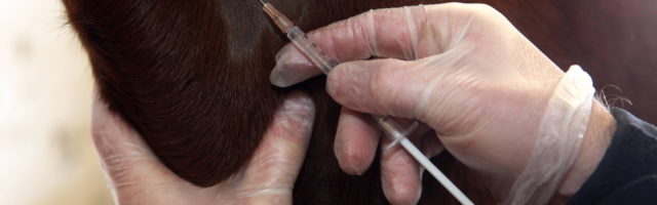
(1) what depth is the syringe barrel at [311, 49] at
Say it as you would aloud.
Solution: Forty-two centimetres.
